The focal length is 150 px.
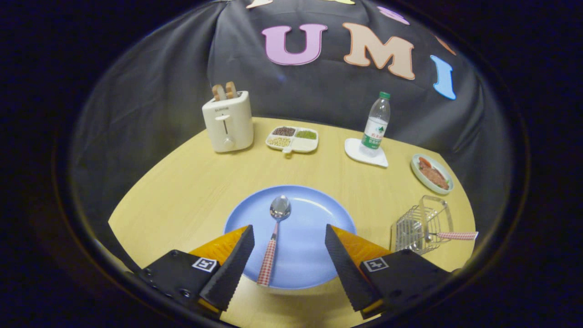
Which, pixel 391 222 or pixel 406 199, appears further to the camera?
pixel 406 199

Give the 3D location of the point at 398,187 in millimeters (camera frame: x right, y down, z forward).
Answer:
(284, 55, 334)

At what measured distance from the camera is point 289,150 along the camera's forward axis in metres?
0.411

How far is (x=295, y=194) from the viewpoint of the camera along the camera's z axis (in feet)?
0.969

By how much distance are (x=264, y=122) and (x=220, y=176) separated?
386mm

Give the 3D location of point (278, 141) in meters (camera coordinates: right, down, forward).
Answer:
(-0.051, -0.100, 0.456)

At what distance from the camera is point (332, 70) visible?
493 mm

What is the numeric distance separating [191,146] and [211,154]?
0.428 feet

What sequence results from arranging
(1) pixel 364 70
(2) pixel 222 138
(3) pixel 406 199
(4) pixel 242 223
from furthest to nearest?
(1) pixel 364 70, (2) pixel 222 138, (3) pixel 406 199, (4) pixel 242 223

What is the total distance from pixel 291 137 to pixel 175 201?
16.03 inches

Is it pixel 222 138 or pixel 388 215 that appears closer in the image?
pixel 388 215

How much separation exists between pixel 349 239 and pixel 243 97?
45.3cm

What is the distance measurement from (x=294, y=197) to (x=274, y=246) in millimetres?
127

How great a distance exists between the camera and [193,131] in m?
0.740

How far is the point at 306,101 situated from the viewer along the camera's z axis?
0.634m

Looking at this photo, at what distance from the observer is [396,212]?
27.2 cm

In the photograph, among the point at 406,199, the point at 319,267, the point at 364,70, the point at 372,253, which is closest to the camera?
the point at 372,253

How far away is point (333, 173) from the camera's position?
37.2 centimetres

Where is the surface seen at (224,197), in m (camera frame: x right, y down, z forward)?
(-0.153, 0.069, 0.294)

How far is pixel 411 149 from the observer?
50.5 centimetres

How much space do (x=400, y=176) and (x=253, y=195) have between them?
410mm

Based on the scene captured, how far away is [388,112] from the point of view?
33.7 cm

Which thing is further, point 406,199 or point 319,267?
point 406,199
